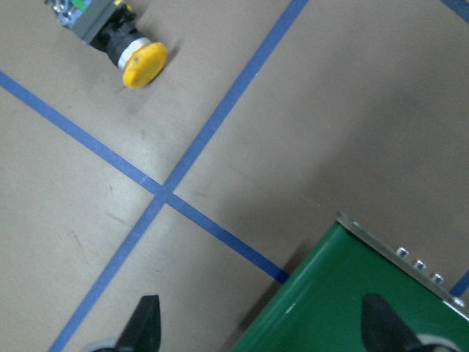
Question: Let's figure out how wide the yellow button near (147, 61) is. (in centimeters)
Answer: 3.7 centimeters

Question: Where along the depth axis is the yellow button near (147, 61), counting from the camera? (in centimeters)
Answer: 22.6 centimeters

